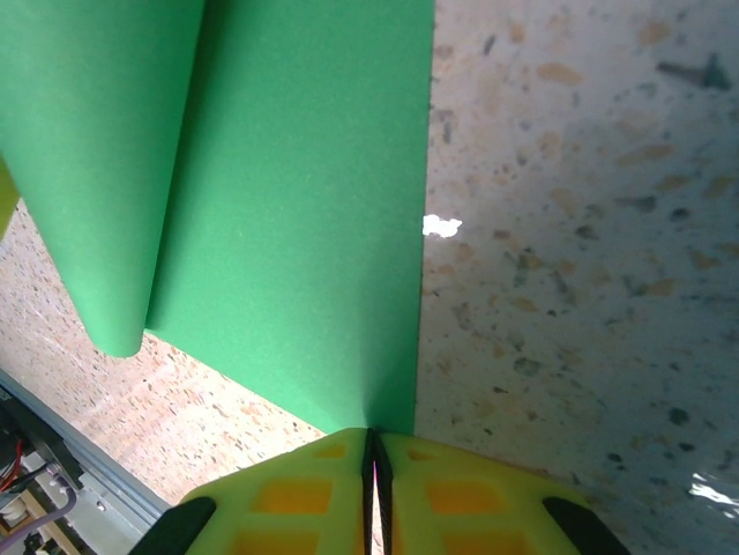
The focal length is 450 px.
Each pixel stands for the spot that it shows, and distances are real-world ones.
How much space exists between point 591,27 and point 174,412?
0.539 ft

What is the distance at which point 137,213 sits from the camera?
0.086m

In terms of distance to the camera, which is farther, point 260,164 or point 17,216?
point 17,216

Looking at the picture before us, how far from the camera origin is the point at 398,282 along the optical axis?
6.7 centimetres

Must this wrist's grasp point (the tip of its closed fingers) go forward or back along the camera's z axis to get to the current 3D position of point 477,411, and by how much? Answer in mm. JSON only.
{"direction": "back", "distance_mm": 21}

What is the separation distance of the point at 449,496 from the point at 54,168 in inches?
3.27

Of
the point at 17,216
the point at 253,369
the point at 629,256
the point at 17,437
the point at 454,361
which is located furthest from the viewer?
the point at 17,437

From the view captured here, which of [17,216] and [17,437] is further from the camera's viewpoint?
[17,437]

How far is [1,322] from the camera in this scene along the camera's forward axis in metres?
0.261

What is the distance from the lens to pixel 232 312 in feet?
0.326

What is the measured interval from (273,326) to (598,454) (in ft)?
0.204

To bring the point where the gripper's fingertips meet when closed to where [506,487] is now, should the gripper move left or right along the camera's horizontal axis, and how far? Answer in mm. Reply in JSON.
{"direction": "right", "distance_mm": 18}

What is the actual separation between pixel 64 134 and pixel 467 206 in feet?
0.201

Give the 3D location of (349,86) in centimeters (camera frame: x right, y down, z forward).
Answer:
(-0.3, -2.4, 5.5)

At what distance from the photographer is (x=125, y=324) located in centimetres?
11.5

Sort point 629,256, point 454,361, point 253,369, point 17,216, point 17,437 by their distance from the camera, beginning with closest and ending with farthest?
point 629,256 < point 454,361 < point 253,369 < point 17,216 < point 17,437

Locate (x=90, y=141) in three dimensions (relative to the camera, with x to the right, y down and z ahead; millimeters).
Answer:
(-44, -22, 70)

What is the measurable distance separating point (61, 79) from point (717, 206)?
79mm

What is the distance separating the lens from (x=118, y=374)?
0.176m

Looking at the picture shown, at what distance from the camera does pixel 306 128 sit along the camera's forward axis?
0.205ft

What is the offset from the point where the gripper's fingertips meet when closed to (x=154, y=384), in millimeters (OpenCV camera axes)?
(-77, 1, 64)

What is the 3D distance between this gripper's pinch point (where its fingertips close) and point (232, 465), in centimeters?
8.2

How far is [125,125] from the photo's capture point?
69 millimetres

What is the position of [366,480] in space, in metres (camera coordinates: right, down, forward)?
(-0.001, 0.031, 0.071)

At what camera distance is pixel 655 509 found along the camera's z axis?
2.42 inches

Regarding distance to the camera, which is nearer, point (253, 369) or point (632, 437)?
point (632, 437)
